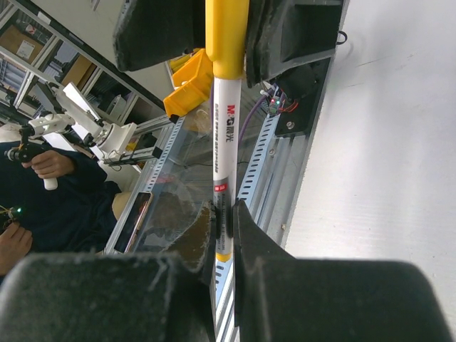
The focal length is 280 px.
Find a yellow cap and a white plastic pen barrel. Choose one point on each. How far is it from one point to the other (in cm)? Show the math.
Yellow cap: pixel (226, 16), depth ≈ 8.5 cm
White plastic pen barrel: pixel (226, 89), depth ≈ 10.0 cm
Difference across the image ≈ 1.9 cm
Depth difference = 10.0 − 8.5 = 1.5 cm
Straight-line distance = √(difference across the image² + depth difference²) = √(1.9² + 1.5²) = 2.4 cm
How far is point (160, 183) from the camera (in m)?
0.73
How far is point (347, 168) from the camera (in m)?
0.37
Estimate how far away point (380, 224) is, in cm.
30.8
